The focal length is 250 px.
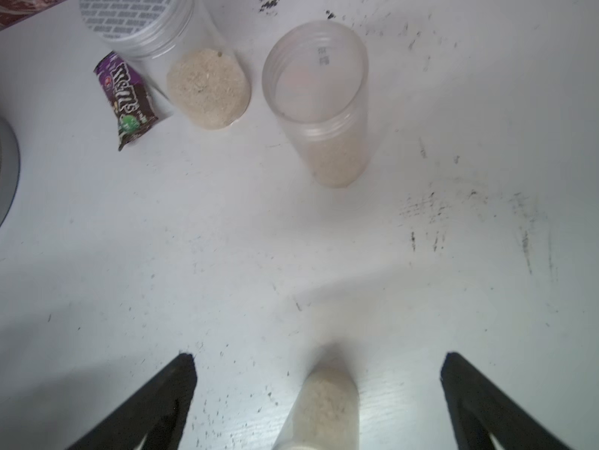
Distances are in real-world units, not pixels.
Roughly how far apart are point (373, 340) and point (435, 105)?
0.743ft

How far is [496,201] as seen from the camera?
222 mm

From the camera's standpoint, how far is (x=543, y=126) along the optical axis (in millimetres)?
221

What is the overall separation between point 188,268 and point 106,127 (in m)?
0.211

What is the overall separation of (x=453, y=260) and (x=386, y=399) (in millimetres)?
132

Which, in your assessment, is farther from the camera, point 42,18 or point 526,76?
point 42,18

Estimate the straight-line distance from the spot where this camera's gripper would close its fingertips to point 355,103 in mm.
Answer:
129

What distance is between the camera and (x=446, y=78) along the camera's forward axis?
0.815ft

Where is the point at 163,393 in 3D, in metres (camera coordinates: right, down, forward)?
(-0.041, 0.048, 0.081)

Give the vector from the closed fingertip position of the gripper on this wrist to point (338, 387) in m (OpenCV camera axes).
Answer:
(0.024, 0.072, 0.107)

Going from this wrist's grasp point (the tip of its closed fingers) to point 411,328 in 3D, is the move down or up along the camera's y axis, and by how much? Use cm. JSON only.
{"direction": "down", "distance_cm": 3.9}

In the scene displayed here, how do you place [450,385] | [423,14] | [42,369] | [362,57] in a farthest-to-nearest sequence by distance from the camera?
[42,369] → [423,14] → [362,57] → [450,385]

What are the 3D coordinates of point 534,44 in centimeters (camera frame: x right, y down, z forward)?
(23.7, -16.9, 23.3)

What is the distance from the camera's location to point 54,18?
0.397m

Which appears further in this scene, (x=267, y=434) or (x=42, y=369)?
(x=42, y=369)

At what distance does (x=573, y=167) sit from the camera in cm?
21.0

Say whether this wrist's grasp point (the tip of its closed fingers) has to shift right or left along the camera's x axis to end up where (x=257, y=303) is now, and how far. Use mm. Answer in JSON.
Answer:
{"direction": "left", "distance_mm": 50}

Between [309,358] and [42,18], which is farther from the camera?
[42,18]

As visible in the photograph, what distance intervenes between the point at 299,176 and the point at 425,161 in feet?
0.426

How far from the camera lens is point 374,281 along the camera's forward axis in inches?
9.39

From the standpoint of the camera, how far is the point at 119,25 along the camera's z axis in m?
0.188

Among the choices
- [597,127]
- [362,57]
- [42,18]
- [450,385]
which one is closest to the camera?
[450,385]

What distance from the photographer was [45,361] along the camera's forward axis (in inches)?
12.24

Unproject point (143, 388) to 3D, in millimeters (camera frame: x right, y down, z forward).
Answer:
(-46, 45, 79)

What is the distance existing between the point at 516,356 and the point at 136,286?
1.250 ft

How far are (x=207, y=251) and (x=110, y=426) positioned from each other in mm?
224

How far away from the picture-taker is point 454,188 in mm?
232
